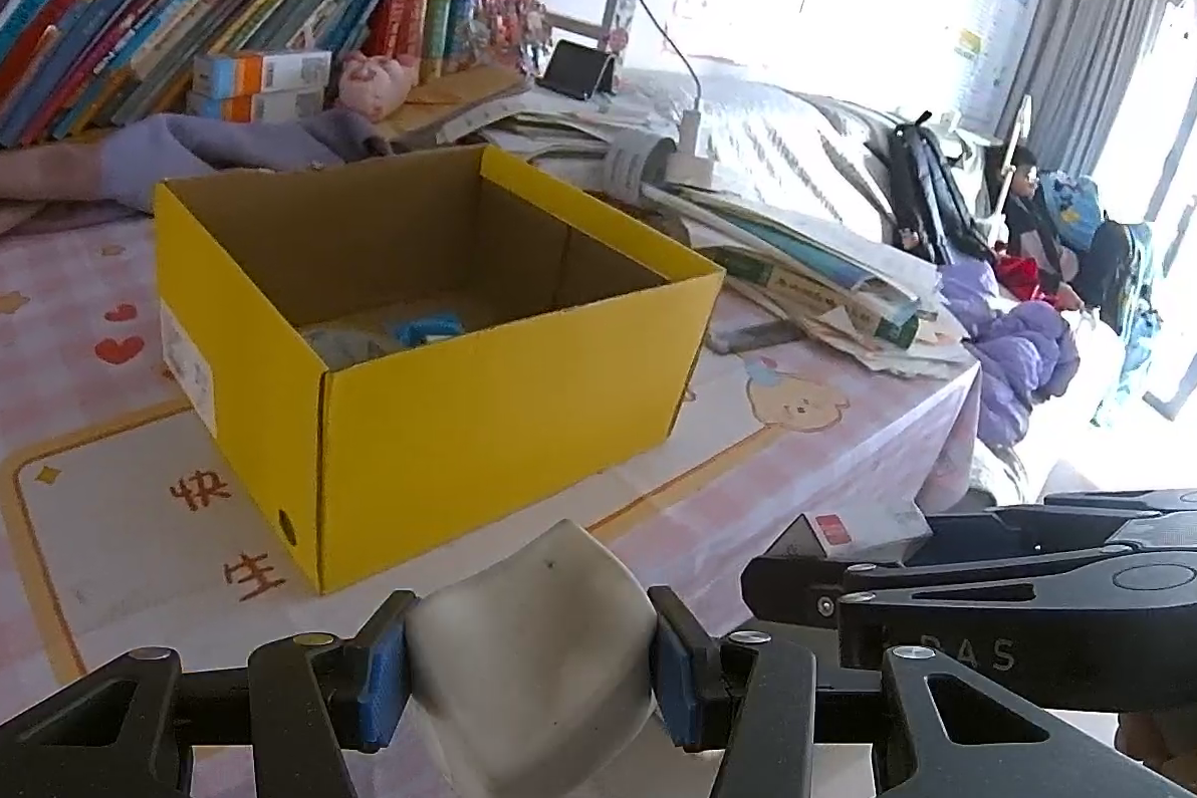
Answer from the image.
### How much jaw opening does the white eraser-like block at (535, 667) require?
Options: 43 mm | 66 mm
43 mm

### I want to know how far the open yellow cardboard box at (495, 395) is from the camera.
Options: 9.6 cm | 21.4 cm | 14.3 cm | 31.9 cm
31.9 cm

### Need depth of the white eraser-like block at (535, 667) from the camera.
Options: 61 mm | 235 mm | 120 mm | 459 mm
120 mm

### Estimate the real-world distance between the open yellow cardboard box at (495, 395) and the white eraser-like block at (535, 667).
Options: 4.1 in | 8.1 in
8.1 in

